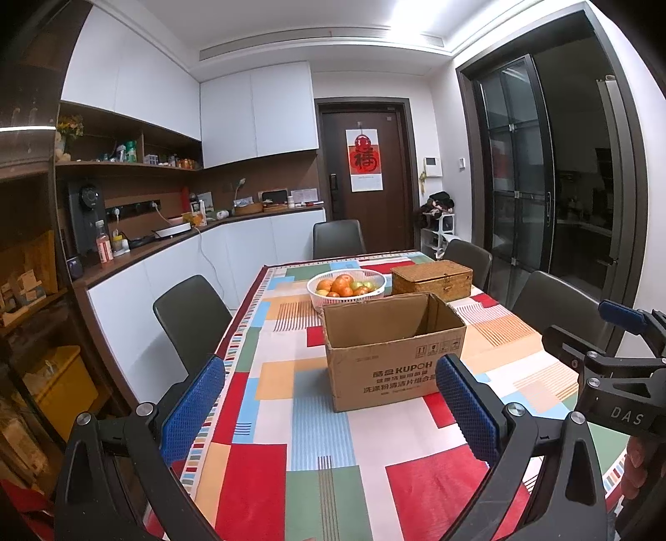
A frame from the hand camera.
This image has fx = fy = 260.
the surface at (195, 284) distance to camera (meters):
1.0
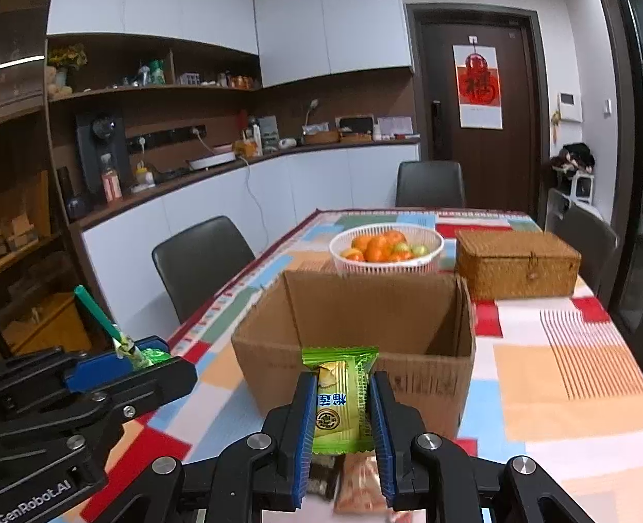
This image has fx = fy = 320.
the surface at (289, 373) distance to camera (meters):
0.3
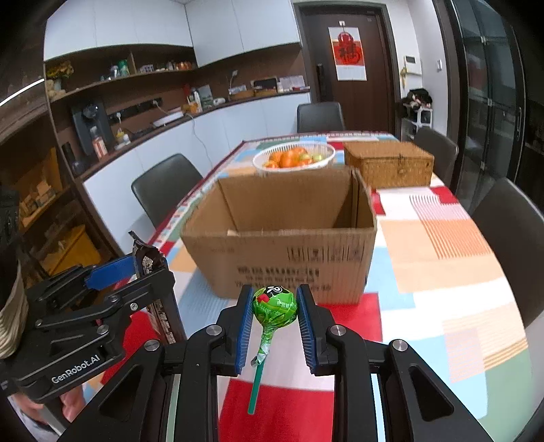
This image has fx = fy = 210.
the surface at (442, 146) distance to camera (meters):
0.5
